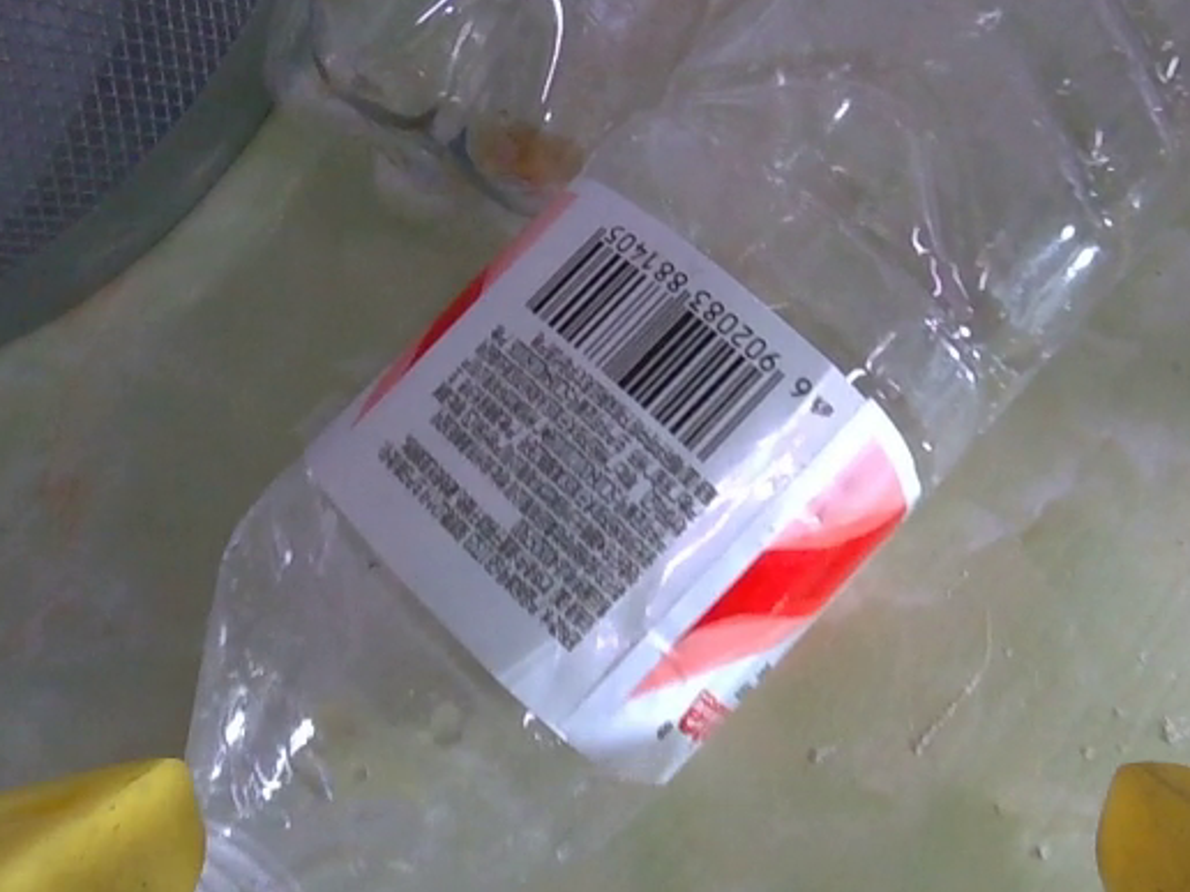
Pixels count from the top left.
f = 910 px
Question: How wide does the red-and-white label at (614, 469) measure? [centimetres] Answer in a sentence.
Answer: The breadth of the red-and-white label at (614, 469) is about 5.7 centimetres.

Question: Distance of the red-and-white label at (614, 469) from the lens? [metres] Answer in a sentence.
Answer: Along the camera's viewing axis, the red-and-white label at (614, 469) is 0.096 metres out.

